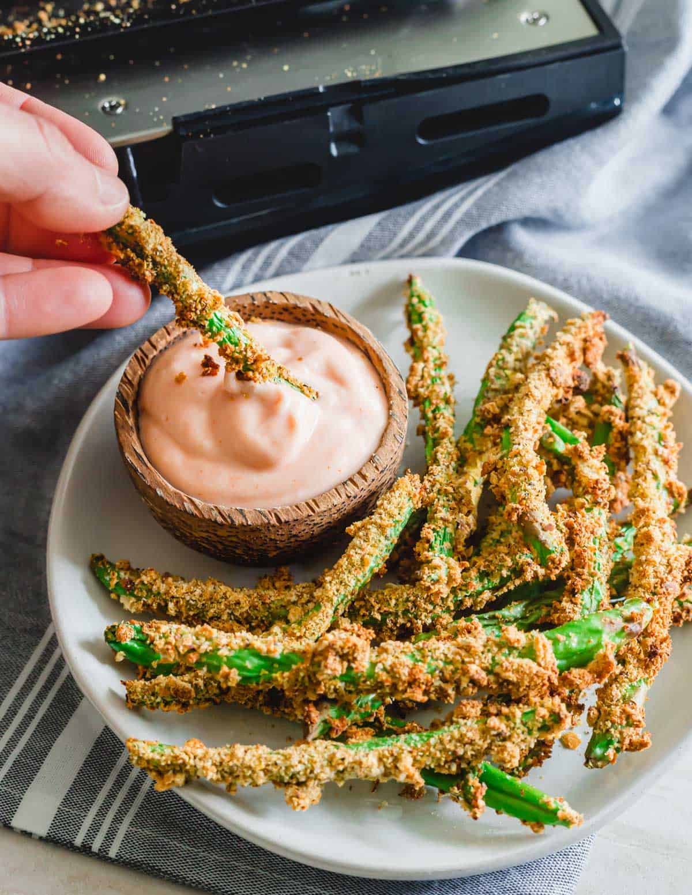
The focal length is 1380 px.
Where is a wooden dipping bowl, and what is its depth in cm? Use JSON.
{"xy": [281, 520], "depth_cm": 37.8}
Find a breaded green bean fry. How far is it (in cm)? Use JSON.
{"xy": [359, 758], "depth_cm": 35.3}
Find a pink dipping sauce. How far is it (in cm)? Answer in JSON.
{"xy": [262, 419], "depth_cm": 38.7}
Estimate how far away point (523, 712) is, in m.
0.357
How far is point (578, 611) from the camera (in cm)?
37.7
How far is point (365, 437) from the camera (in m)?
0.397
